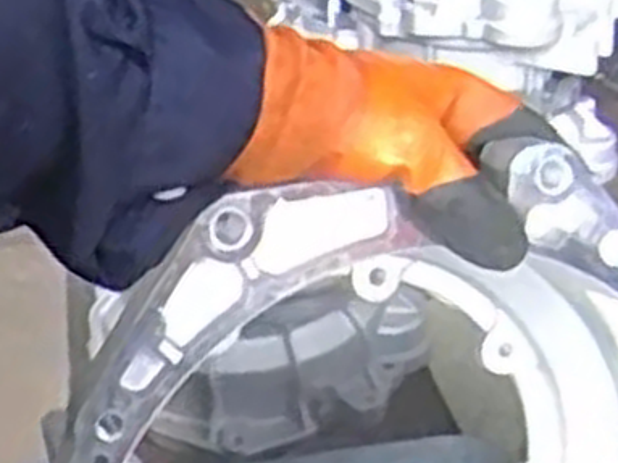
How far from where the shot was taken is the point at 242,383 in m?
1.199

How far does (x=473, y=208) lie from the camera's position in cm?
47.3

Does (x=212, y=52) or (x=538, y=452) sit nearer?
(x=212, y=52)

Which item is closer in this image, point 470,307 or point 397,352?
point 470,307

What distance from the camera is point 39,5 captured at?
1.266ft

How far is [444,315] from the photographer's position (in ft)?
4.282

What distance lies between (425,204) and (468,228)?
0.020 metres

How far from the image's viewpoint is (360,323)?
123.6 centimetres

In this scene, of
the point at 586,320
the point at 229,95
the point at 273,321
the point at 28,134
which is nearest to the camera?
the point at 28,134

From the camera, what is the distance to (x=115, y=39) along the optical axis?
40.2 centimetres

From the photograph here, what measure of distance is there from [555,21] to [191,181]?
1018 millimetres

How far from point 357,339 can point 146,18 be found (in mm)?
846

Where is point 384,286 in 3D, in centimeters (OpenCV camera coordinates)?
(3.8, 2.7, 61.7)

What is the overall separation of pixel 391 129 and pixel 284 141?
1.59 inches

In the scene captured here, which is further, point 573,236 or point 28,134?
point 573,236

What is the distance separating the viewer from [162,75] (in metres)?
0.419

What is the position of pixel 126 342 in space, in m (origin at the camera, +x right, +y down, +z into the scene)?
(-0.066, 0.040, 0.461)

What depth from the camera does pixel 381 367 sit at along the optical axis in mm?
1249

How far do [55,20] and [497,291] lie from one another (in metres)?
0.299

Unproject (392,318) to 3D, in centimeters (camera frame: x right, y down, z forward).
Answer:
(8.6, 8.8, 127.4)

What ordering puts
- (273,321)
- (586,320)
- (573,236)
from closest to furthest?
(573,236) < (586,320) < (273,321)

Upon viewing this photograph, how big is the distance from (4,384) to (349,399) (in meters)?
0.992

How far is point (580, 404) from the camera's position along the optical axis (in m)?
0.627
